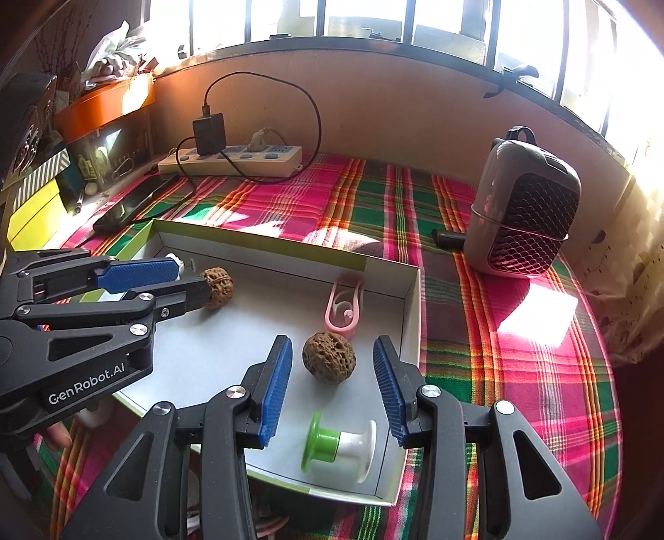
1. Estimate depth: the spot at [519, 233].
6.8 inches
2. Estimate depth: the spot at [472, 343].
6.6 inches
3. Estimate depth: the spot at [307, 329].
6.7 inches
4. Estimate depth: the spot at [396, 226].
10.6 inches
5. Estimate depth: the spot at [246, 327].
6.6 inches
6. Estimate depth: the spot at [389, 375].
3.5 inches
